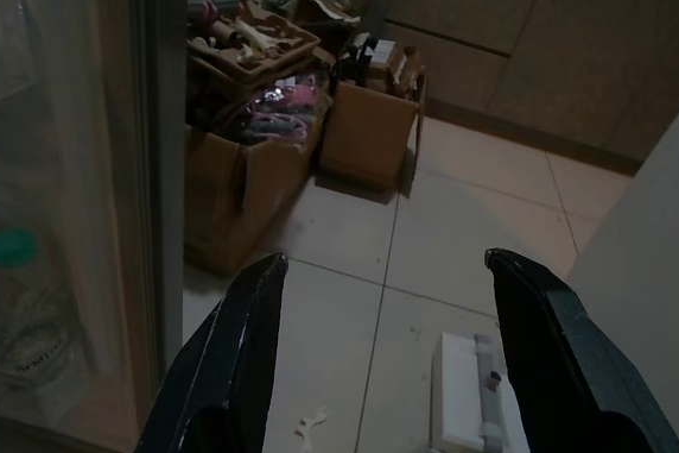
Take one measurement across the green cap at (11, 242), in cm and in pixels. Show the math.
Real size ≈ 2.9 cm
Edges: (11, 228), (11, 268)
Apparent size = 268 - 228 = 40 px
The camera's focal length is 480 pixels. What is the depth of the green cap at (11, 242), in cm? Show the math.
Distance = focal length × real size / apparent size = 480 × 2.9 / 40 = 34.8 cm
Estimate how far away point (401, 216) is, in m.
1.226
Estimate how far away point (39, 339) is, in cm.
37.3
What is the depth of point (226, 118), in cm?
84.2
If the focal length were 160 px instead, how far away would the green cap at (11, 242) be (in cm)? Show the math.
Distance = focal length × real size / apparent size = 160 × 2.9 / 40 = 11.6 cm
